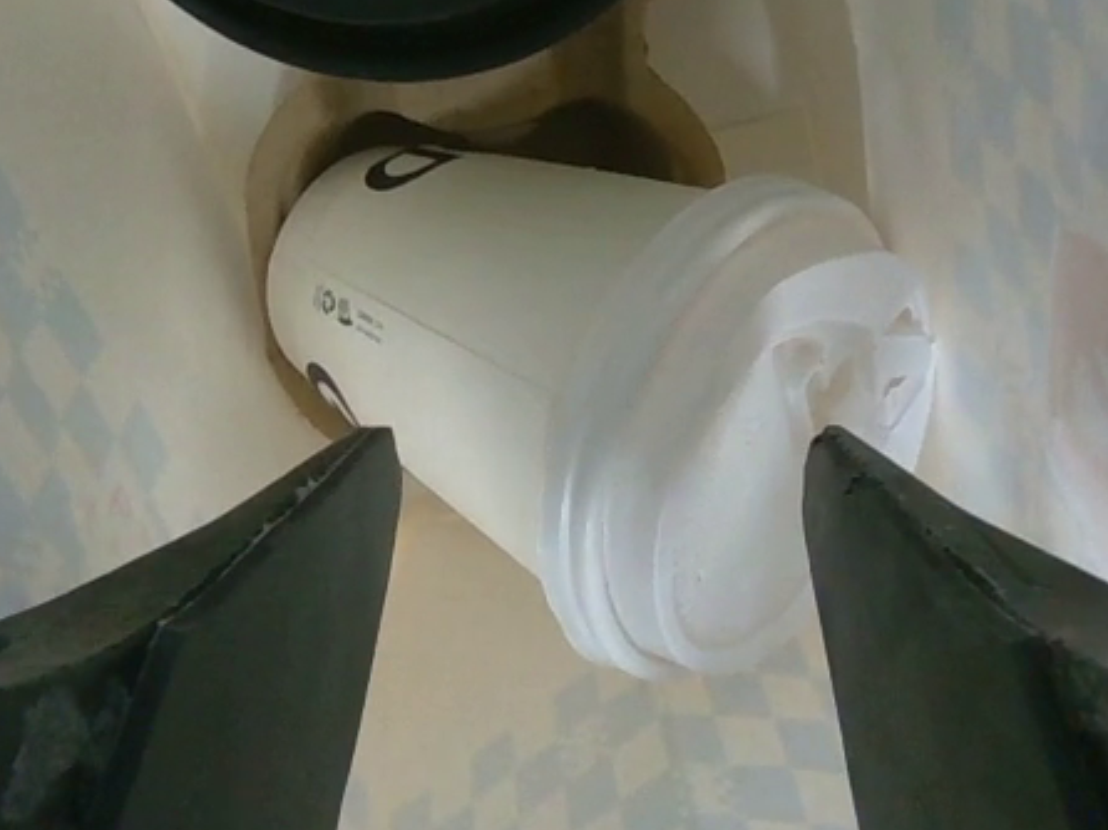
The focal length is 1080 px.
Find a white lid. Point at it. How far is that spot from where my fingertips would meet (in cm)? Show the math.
Where the fingertips would meet: pixel (595, 438), depth ≈ 14.9 cm
White lid: pixel (763, 341), depth ≈ 17.1 cm
Forward = object depth - fingertip depth = 17.1 - 14.9 = 2.2 cm
Right of the fingertips ≈ 2.7 cm
Down from the fingertips ≈ -1.3 cm
Distance = √(forward² + right² + down²) = √(2.2² + 2.7² + (-1.3)²) = 3.7 cm
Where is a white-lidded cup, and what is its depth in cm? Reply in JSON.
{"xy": [602, 331], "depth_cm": 16.5}
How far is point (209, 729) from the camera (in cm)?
8.1
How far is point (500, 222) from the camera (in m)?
0.20
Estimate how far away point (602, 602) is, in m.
0.17
